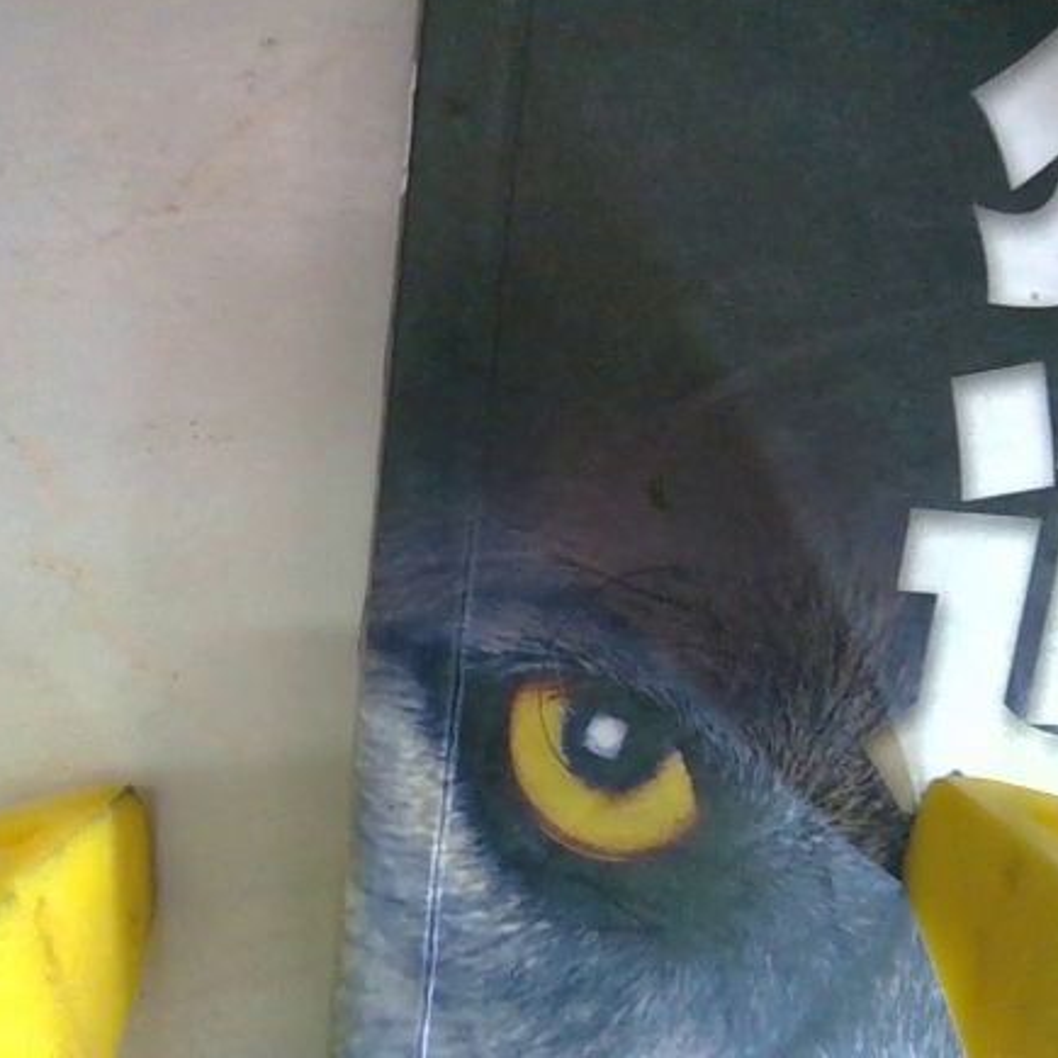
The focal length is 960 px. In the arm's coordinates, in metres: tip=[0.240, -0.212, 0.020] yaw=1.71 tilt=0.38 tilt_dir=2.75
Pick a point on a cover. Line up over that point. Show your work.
Cover: at (842, 412)
Spot straight below the gripper: (537, 828)
Gap right in the image ≈ 0.028 m
Gap up in the image ≈ 0.041 m
Image right, in the arm's axes = (cos(yaw), sin(yaw)) = (cos(1.71), sin(1.71)) = (-0.139, 0.990)
Image up, in the arm's axes = (-sin(yaw), cos(yaw)) = (-0.990, -0.139)
Move = gap right × image right + gap up × image up = 0.028 × (-0.139, 0.990) + 0.041 × (-0.990, -0.139) = (-0.044, 0.022) m
New position = tip + move = (0.240, -0.212) + (-0.044, 0.022) = (0.196, -0.190) m
Length of the move = √((-0.044)² + 0.022²) = 0.049 m
Lined up already (within 0.02 m)? 0.049 ≥ 0.02, so no
